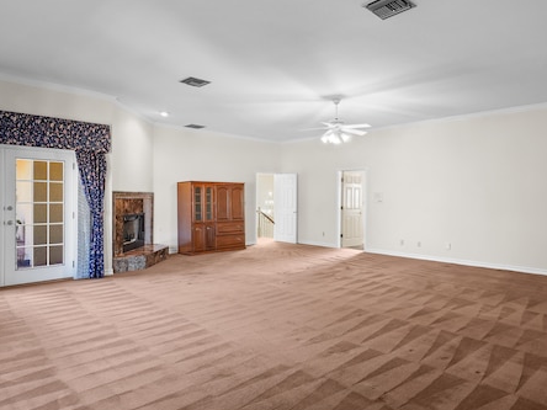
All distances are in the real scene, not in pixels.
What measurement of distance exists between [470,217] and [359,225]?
3.49 meters

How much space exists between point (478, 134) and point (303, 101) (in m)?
3.52

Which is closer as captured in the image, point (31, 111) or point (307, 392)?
point (307, 392)

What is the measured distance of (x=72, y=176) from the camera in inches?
234

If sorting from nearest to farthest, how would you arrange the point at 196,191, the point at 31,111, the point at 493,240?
the point at 31,111 → the point at 493,240 → the point at 196,191

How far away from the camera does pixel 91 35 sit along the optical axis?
151 inches

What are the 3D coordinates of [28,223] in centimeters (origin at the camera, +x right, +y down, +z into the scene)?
(-361, 27, 558)

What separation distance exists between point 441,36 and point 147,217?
6435 millimetres

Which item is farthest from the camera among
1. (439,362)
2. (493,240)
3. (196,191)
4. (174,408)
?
(196,191)

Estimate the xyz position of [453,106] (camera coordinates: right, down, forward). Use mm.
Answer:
(3243, -1768, 6272)

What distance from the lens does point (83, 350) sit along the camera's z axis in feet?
10.7

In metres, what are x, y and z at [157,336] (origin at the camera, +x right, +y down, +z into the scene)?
(-1.09, 1.25, 3.52)

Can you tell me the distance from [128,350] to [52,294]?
247 centimetres

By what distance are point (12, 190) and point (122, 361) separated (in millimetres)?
3748

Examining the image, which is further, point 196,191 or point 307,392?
point 196,191

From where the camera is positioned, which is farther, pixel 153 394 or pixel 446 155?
pixel 446 155

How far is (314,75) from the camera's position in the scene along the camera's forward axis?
480cm

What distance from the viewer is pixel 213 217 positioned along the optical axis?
8591mm

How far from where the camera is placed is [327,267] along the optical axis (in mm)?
6791

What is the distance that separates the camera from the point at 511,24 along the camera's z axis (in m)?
3.29

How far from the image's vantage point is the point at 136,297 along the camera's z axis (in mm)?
4882

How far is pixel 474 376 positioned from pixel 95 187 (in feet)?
18.6

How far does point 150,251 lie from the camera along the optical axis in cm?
711
